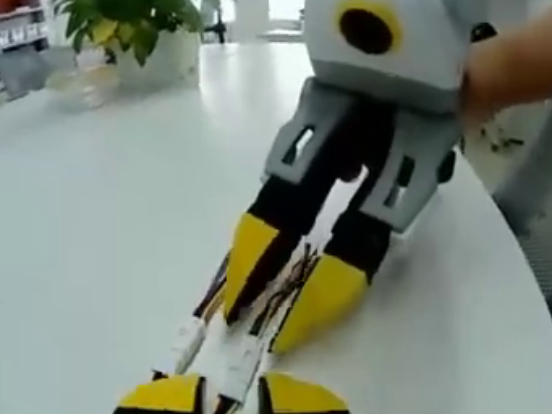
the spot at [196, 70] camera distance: 66.6 cm
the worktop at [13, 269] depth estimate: 18.5 cm
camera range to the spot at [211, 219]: 24.2 cm
